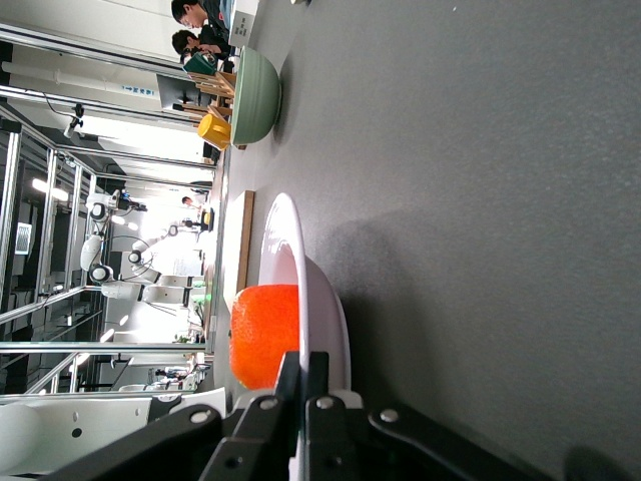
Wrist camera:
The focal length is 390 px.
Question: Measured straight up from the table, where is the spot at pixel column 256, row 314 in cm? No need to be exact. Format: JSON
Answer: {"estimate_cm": 5}

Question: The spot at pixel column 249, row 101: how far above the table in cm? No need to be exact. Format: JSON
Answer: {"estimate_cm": 4}

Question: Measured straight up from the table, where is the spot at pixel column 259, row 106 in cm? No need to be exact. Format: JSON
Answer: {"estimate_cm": 3}

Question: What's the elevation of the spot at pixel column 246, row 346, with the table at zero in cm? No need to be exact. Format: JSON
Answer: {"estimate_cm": 6}

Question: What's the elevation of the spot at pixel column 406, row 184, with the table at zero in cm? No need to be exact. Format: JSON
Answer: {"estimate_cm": 0}

